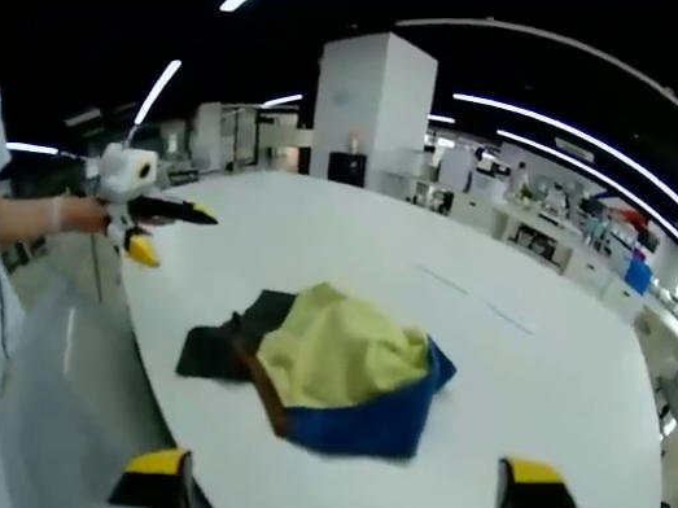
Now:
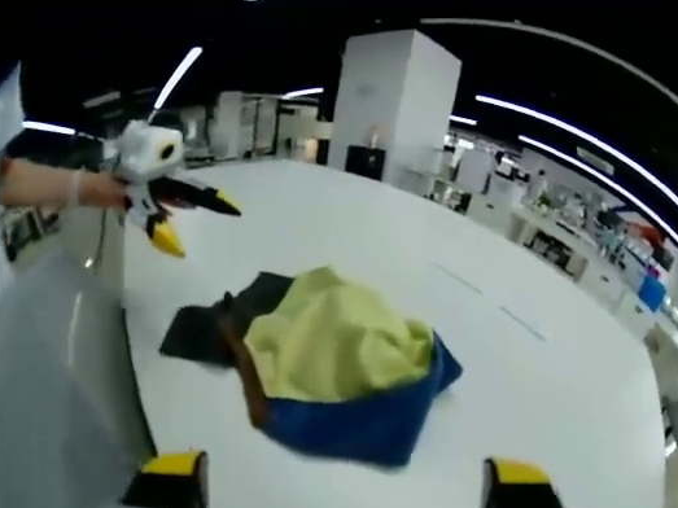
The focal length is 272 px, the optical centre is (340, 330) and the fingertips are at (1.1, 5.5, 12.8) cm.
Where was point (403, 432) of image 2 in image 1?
[409, 429]
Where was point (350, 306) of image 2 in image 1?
[353, 319]
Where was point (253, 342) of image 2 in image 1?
[266, 358]
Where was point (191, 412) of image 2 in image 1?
[215, 427]
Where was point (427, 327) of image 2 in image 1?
[422, 333]
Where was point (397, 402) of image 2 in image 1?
[402, 403]
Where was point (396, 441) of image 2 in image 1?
[402, 437]
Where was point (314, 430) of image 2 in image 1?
[331, 434]
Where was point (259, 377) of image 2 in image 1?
[276, 390]
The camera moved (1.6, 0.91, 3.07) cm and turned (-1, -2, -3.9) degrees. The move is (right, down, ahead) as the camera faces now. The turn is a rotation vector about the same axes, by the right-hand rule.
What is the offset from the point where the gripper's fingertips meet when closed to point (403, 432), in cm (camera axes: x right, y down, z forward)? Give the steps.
Match in image 1: (409, 429)
Lens distortion: small
Corrected for the turn = (409, 429) rotated by (1, 2, 3.9) degrees = (412, 429)
Disparity in x = 412 - 403 = 9 px, too small to triangulate
Estimated depth ≈ 22.4 cm
Right of the camera ≈ 5.6 cm
Down from the camera ≈ 9.0 cm
Offset = (right, down, depth) - fingertips = (5.6, 9.0, 22.4) - (1.1, 5.5, 12.8) = (4.5, 3.5, 9.6) cm
Would closing now pinch that exact spot? no
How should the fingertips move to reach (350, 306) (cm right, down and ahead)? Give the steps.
Match in image 1: (353, 319)
Lens distortion: small
Corrected for the turn = (353, 319) rotated by (1, 2, 3.9) degrees = (363, 315)
Disparity in x = 363 - 350 = 13 px
Pixels from centre = 363 - 340 = 23 px
Depth = (focal length * move right - pixels from centre * move ahead) / disparity = (272 * 1.6 - 23 * 3.07) / 13 = (435.2 - 70.61) / 13 = 364.59 / 13 = 28.0 cm
Right of the camera = (x - centre x) * depth / focal length = (350 - 340) * 28.0 / 272 = 1.0 cm
Down from the camera = (y - centre y) * depth / focal length = (306 - 330) * 28.0 / 272 = -2.5 cm
Offset = (right, down, depth) - fingertips = (1.0, -2.5, 28.0) - (1.1, 5.5, 12.8) = (-0.1, -8.0, 15.2) cm
Would closing now pinch that exact spot? no
